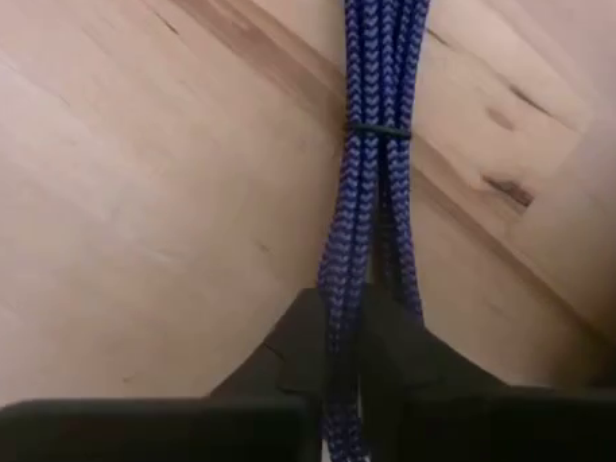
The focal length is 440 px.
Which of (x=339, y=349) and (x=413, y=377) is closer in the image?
(x=413, y=377)

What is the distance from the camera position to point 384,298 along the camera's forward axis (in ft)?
0.320

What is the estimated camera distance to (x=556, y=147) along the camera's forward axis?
0.116 metres

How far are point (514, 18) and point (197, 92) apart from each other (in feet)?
0.268

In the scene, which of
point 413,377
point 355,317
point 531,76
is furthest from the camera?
point 531,76

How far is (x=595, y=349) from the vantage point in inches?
4.76

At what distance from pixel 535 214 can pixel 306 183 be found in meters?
0.061

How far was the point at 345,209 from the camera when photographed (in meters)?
0.099

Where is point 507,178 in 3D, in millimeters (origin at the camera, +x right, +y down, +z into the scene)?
(51, -14, 114)

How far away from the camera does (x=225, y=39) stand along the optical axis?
101mm

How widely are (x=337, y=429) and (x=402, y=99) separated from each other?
75mm

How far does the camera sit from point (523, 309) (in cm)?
11.7

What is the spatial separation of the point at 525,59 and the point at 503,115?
1.5cm

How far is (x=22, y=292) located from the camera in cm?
9.7

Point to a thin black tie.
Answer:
(375, 128)

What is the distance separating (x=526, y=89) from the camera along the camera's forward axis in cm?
11.4

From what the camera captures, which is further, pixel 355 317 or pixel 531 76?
pixel 531 76

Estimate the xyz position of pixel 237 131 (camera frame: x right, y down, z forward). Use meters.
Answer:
(-0.017, -0.024, 0.103)

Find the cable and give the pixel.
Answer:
[347, 303]
